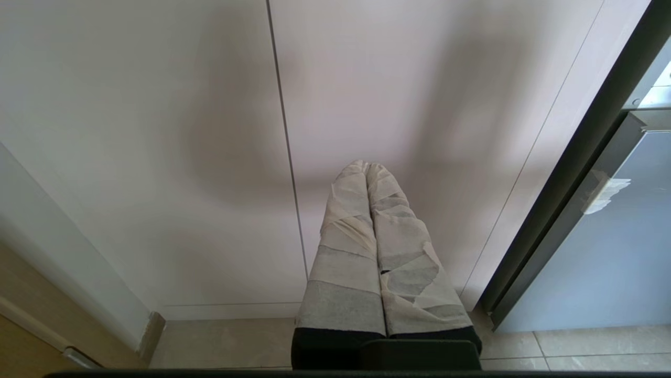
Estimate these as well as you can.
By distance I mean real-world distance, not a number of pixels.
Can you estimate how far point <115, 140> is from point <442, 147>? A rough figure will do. 0.57 metres.
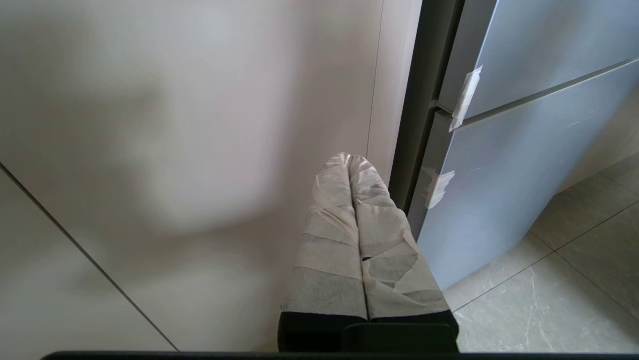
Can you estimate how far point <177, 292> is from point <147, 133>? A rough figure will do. 0.33 metres.
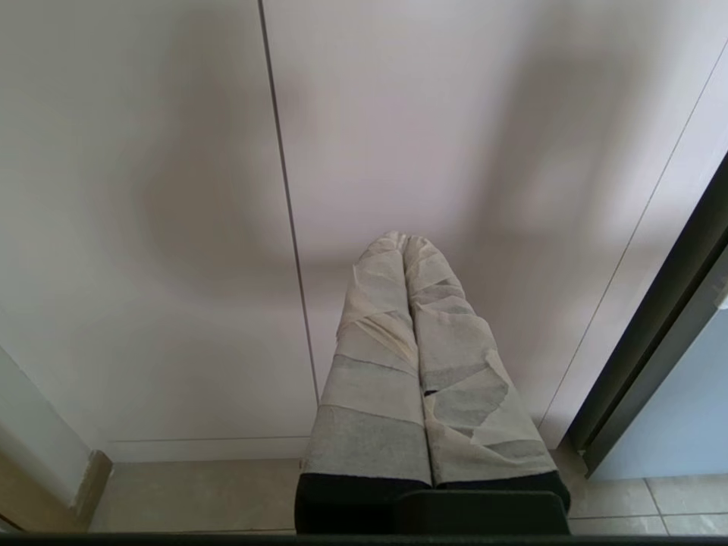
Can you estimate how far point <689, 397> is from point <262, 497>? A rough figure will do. 0.81 metres.
